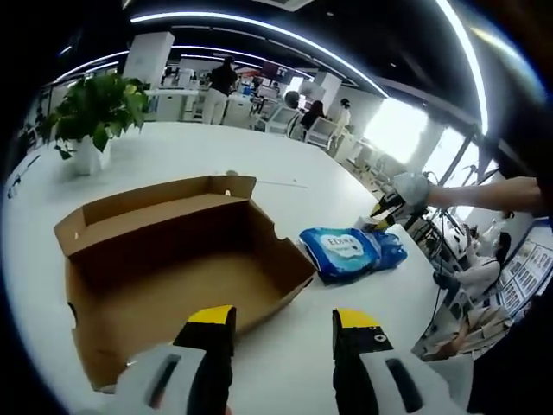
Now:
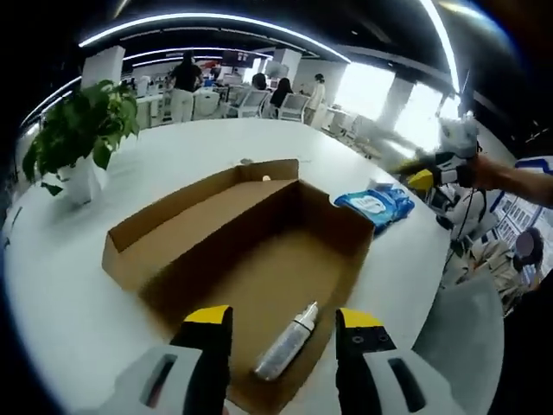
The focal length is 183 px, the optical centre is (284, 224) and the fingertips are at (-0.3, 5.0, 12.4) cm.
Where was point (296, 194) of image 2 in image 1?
[246, 216]
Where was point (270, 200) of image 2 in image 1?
[210, 213]
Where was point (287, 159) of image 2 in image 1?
[250, 177]
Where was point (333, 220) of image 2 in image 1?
[275, 252]
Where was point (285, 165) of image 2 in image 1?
[245, 183]
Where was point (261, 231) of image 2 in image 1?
[200, 243]
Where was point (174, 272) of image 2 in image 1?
[103, 252]
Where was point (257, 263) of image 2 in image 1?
[186, 273]
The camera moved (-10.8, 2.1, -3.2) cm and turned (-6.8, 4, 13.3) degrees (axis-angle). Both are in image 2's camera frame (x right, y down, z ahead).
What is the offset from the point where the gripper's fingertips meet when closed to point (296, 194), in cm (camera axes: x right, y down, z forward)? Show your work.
Same point in image 1: (246, 216)
Lens distortion: small
Corrected for the turn = (246, 216) rotated by (6.8, -4, -13.3) degrees = (229, 205)
Shift in x = 229 − 296 = -67 px
Pixels from centre = 229 − 284 = -55 px
Depth = (focal length × move right − pixels from centre × move ahead) / shift = (183 × (-10.8) − (-55) × (-3.2)) / (-67) = (-1976.4 − 176) / (-67) = -2152.4 / (-67) = 32.1 cm
Right of the camera = (x − centre x) × depth / focal length = (296 − 284) × 32.1 / 183 = 2.1 cm
Down from the camera = (y − centre y) × depth / focal length = (194 − 224) × 32.1 / 183 = -5.3 cm
Offset = (right, down, depth) − fingertips = (2.1, -5.3, 32.1) − (-0.3, 5.0, 12.4) = (2.4, -10.3, 19.7) cm
If I closed now, would that point be between the fingertips? no
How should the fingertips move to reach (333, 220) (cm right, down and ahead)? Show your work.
Same point in image 1: (275, 252)
Lens distortion: small
Corrected for the turn = (275, 252) rotated by (6.8, -4, -13.3) degrees = (267, 233)
Shift in x = 267 − 333 = -66 px
Pixels from centre = 267 − 284 = -17 px
Depth = (focal length × move right − pixels from centre × move ahead) / shift = (183 × (-10.8) − (-17) × (-3.2)) / (-66) = (-1976.4 − 54.4) / (-66) = -2030.8 / (-66) = 30.8 cm
Right of the camera ≈ 8.4 cm
Down from the camera ≈ -0.8 cm
Offset = (right, down, depth) − fingertips = (8.4, -0.8, 30.8) − (-0.3, 5.0, 12.4) = (8.7, -5.8, 18.4) cm
If I closed now, would that point be between the fingertips? no
